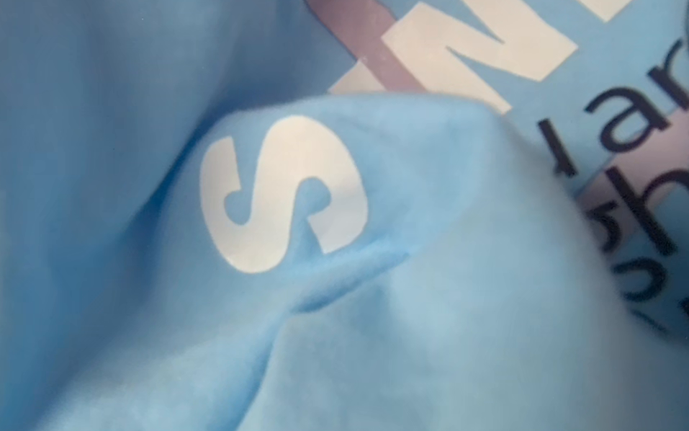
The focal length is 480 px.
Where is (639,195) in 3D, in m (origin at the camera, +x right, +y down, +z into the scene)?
(0.048, -0.003, 0.090)

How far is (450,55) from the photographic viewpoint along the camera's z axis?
0.109 metres

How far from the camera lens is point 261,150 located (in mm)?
84

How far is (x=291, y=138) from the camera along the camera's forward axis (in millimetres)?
83

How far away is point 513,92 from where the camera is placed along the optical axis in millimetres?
105

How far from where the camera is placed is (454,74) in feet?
0.354

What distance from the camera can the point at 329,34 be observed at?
110 mm

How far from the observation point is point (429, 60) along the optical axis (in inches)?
4.30

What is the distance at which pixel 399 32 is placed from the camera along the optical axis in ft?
0.366

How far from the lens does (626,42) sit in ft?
0.339
